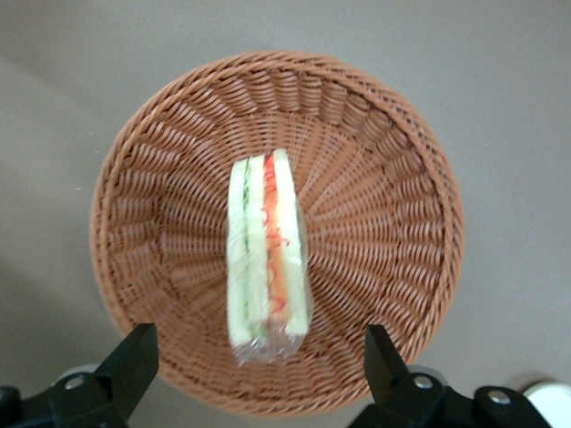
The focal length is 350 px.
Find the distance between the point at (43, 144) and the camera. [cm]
33 centimeters
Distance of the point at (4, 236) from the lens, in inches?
13 inches
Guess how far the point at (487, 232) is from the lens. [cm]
33 centimeters
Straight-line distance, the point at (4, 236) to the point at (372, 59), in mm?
379 millimeters
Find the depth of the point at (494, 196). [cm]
32 centimeters
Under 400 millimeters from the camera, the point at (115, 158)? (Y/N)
Y
